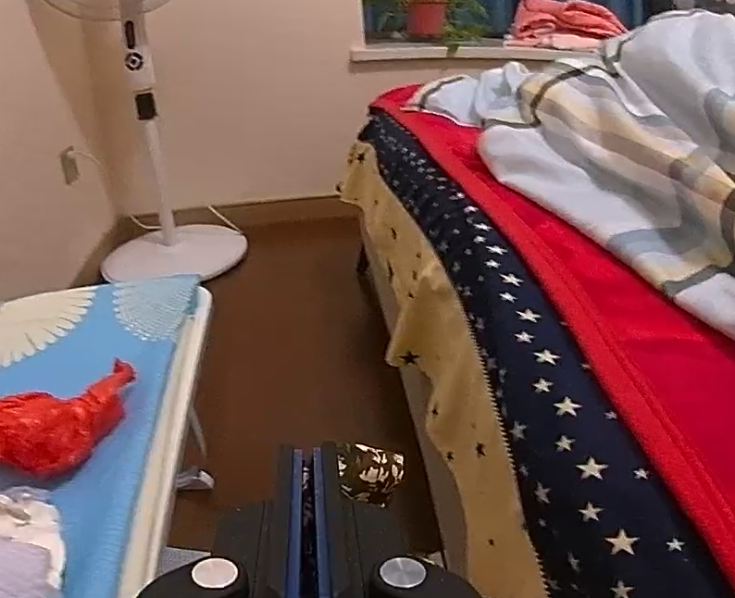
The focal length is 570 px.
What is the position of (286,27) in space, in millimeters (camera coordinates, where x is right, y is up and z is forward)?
(-204, 742, 1415)

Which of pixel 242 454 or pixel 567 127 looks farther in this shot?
pixel 242 454

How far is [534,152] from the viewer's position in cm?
50.5

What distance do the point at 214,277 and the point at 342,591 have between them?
136.8 cm

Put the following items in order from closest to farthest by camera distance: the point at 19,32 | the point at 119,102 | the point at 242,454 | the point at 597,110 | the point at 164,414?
the point at 164,414
the point at 597,110
the point at 242,454
the point at 19,32
the point at 119,102

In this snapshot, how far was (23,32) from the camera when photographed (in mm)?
987

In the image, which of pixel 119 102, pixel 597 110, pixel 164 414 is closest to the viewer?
pixel 164 414

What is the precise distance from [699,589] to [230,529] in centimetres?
18.1

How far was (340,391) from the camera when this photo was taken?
1.021m

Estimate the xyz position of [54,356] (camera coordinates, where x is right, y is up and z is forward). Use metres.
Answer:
(-0.317, -0.057, 0.514)

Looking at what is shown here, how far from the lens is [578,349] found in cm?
30.4

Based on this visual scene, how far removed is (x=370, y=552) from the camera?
0.087 m

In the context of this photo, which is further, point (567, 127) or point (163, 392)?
point (567, 127)

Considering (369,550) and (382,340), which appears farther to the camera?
(382,340)

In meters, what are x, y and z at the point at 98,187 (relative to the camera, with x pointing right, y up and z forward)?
(-0.749, 0.323, 1.456)

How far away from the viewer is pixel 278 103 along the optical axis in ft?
4.978

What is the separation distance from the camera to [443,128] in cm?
71.5

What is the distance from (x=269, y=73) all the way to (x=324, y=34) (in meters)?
0.186

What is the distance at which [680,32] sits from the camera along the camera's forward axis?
482 mm

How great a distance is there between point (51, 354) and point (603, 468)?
1.693 feet

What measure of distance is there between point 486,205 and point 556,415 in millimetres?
237

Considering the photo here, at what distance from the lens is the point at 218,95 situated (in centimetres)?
147.2

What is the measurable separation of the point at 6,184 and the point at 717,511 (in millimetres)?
1182
